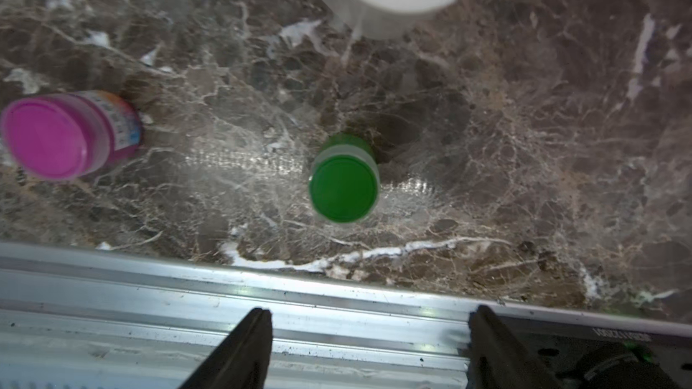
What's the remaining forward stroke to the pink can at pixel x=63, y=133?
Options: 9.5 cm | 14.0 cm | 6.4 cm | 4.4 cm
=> 4.4 cm
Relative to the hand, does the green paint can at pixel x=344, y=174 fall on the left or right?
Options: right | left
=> left
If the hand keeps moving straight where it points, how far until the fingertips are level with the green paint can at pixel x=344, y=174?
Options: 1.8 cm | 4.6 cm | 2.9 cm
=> 4.6 cm
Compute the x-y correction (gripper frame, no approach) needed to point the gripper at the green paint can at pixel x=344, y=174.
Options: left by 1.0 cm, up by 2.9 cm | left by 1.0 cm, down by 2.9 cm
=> left by 1.0 cm, up by 2.9 cm
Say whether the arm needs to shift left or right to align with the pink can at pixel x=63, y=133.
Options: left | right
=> left
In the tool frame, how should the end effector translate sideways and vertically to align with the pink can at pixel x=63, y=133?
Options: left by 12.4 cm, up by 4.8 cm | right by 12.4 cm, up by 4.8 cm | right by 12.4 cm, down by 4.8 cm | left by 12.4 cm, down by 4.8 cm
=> left by 12.4 cm, up by 4.8 cm
